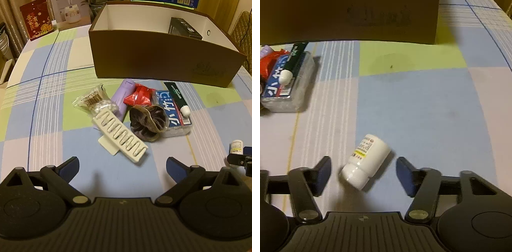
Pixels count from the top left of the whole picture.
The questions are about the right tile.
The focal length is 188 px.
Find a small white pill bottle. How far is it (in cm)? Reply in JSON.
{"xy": [365, 161], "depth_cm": 15.5}
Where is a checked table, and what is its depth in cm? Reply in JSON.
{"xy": [413, 97], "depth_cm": 20.9}
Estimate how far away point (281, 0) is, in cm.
21.8
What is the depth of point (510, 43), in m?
0.224
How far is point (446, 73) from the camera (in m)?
0.217
